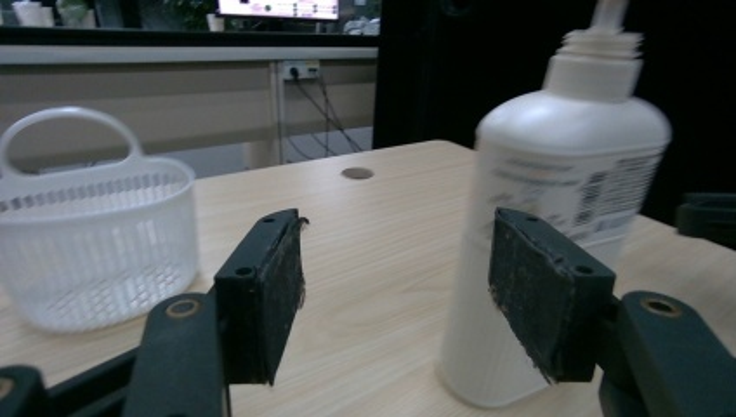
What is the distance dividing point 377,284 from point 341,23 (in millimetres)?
1927

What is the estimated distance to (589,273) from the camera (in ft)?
0.24

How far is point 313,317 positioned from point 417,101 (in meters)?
1.33

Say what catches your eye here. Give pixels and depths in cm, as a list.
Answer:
- bottle [563, 198]: 16.4 cm

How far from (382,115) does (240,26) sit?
2.652 ft

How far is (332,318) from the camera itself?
30.1 centimetres

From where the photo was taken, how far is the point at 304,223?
0.44 meters

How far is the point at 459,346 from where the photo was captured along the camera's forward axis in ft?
0.74

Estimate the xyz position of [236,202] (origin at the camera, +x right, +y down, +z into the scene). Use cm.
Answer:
(-16.5, -0.9, 47.6)

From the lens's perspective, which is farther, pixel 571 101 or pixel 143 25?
pixel 143 25

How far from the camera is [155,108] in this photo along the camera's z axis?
1.47m

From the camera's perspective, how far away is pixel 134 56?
4.331ft

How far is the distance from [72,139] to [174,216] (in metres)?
1.45

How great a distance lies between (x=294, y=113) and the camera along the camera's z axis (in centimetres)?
175.2

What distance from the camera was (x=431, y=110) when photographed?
1.49 m

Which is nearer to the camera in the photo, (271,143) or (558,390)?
(558,390)

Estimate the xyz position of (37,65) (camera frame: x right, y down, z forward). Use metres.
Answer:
(-1.092, -0.476, 1.236)

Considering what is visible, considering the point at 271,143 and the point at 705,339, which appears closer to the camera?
the point at 705,339
